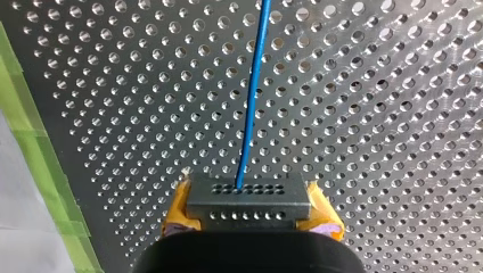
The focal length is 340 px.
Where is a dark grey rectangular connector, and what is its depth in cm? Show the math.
Position in the image: (263, 206)
Edge pixels: (187, 201), (309, 203)
Span in pixels = sqrt((309 - 187)^2 + (203 - 201)^2) = 122 px
Real span ≈ 4.0 cm
Distance = focal length * real span / span in pixels = 340 * 4.0 / 122 = 11.1 cm
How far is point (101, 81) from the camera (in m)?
0.312
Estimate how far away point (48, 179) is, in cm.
38.7
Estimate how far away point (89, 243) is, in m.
0.439
